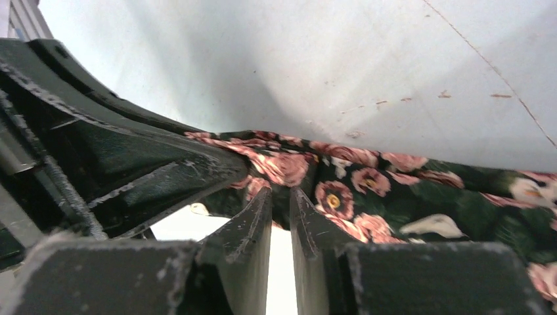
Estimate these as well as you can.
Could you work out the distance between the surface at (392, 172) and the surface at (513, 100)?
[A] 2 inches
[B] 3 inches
[A] 2 inches

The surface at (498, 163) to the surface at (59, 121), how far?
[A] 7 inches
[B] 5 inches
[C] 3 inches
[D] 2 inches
[A] 7 inches

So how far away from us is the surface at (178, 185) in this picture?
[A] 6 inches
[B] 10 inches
[A] 6 inches

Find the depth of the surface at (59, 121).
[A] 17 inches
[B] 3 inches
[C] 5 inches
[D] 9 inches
[C] 5 inches

